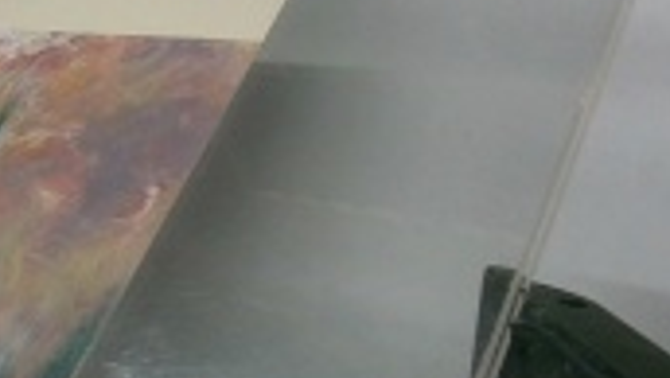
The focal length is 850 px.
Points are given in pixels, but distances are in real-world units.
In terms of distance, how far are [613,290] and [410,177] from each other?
36mm

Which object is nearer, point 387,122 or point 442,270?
point 442,270

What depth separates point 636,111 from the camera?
139 mm

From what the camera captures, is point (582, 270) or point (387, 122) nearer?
point (582, 270)

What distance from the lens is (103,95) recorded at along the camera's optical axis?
0.132m

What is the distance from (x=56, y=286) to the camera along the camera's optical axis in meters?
0.109

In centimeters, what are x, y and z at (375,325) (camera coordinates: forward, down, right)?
(11.7, 1.9, 0.5)

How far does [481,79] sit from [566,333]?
0.072 m

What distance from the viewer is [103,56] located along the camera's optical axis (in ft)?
0.456

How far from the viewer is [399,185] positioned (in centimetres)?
14.5

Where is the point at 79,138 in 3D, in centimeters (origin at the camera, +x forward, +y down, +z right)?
(12.8, -0.8, -3.9)

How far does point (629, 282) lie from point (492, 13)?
53 mm

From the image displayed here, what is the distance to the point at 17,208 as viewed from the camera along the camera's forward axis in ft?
0.401

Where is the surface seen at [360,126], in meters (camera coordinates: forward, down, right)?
(0.153, -0.011, 0.004)

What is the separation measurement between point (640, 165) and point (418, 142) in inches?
1.31

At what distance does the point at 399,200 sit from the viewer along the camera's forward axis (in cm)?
14.3

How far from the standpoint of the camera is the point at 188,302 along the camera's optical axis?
13.7 cm

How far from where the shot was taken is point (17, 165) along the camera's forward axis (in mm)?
129

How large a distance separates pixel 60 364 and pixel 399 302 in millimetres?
50
